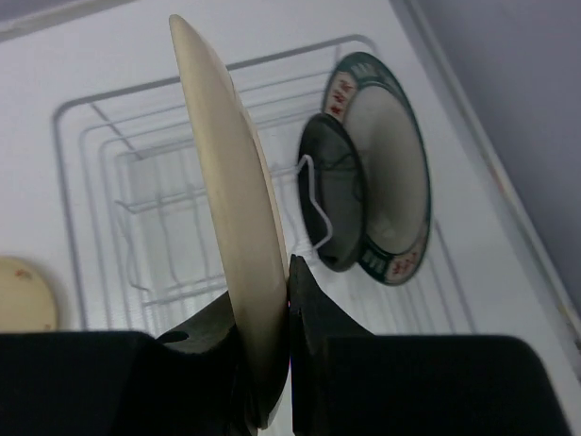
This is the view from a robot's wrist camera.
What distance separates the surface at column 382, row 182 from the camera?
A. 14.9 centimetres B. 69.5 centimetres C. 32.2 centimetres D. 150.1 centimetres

C.

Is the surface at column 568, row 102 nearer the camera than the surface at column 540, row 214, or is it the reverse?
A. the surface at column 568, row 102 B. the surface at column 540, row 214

A.

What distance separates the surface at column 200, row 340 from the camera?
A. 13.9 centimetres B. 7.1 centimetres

B.

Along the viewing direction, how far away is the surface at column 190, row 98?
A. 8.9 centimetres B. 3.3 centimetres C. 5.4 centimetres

A.

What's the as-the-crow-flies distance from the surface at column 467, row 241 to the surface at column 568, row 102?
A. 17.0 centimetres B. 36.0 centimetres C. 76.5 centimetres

A.

